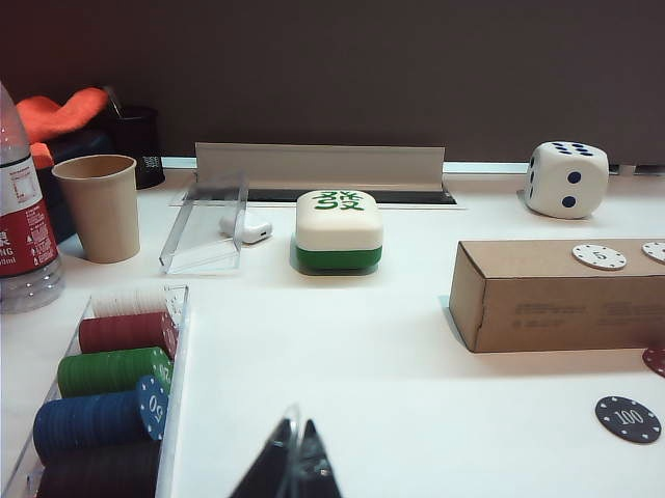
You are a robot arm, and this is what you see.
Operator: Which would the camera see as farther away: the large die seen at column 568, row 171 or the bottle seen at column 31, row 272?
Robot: the large die
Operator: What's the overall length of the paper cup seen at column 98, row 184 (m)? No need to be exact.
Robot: approx. 0.11 metres
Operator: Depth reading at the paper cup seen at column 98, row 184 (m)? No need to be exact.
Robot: approx. 0.43 metres
